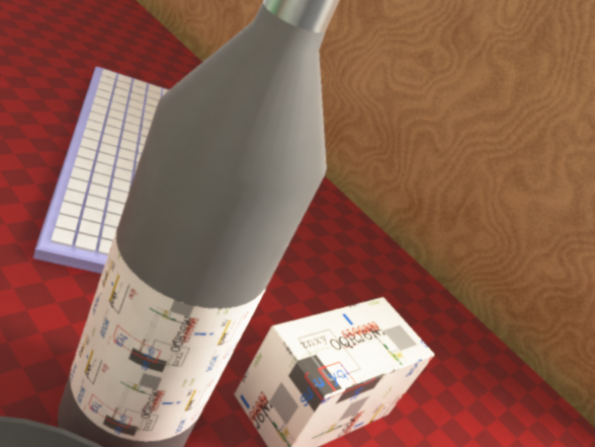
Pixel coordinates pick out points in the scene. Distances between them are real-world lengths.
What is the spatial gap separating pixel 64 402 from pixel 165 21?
0.801m

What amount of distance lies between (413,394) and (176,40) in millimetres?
680

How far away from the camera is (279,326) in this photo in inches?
17.57

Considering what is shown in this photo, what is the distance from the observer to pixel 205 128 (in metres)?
0.274

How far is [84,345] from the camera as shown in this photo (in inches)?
14.45

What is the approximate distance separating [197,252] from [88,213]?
0.963ft

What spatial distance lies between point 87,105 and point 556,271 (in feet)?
1.774

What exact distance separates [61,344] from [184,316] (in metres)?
0.183

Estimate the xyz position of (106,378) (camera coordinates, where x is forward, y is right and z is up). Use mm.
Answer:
(354, -107, -87)

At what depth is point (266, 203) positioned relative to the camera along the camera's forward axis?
0.285 m

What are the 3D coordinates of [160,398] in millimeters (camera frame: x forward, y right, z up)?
(356, -77, -99)

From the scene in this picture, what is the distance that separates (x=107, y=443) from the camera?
0.378 metres

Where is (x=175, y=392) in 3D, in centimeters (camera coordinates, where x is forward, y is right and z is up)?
(35.6, -6.9, -9.5)

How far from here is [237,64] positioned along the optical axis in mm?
273

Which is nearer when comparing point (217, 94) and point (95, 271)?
point (217, 94)

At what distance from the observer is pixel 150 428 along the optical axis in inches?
14.59

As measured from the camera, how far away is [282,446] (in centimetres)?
44.7

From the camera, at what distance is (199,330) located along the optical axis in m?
0.328

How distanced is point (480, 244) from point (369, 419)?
29.7 cm
